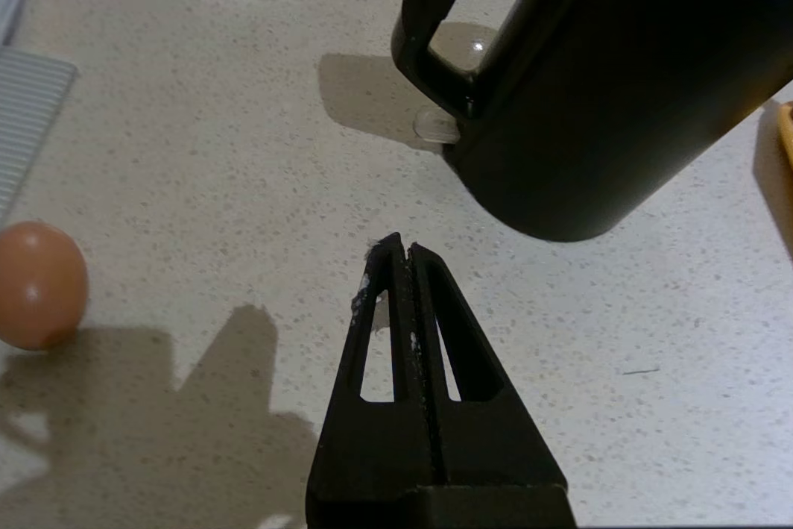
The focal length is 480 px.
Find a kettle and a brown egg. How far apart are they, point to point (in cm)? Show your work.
Kettle: pixel (613, 83), depth ≈ 20.1 cm
Brown egg: pixel (30, 286), depth ≈ 19.2 cm
Difference across the image ≈ 25.3 cm
Depth difference = 20.1 - 19.2 = 0.9 cm
Total distance = sqrt(difference across the image^2 + depth difference^2) = sqrt(25.3^2 + 0.9^2) = 25.3 cm
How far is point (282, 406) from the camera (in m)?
0.244
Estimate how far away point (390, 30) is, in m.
0.334
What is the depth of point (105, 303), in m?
0.246
